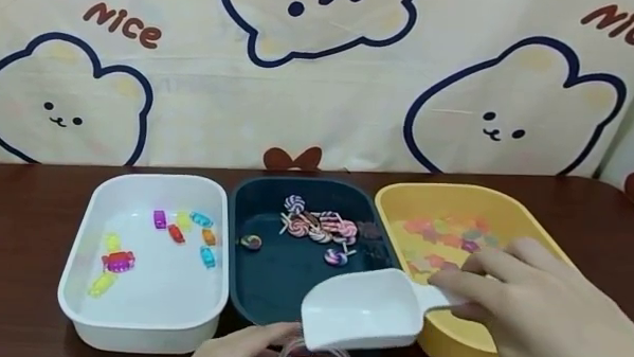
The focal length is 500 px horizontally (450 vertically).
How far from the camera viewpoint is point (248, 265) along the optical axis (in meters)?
0.613

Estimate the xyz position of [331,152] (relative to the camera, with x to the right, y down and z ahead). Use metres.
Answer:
(0.020, -0.044, 0.799)

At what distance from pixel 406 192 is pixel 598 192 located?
0.304 metres

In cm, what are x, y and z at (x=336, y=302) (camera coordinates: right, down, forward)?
(1.1, 9.8, 39.6)

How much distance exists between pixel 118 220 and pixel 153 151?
16.1cm

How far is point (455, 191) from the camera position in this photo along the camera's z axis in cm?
70.2

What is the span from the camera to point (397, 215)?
0.719 m

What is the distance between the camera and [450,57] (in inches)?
28.84

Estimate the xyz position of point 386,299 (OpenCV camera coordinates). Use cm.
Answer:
(4.4, 9.0, 38.6)

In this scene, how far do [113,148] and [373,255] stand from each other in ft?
1.309

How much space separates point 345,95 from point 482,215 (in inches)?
9.43

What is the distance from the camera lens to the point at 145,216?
2.120ft

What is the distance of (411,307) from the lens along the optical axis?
1.234 feet

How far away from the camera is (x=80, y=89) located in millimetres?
657

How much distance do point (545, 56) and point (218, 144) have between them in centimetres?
45.0

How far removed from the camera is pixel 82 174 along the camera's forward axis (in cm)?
73.3

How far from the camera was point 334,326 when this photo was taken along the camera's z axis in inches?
15.13
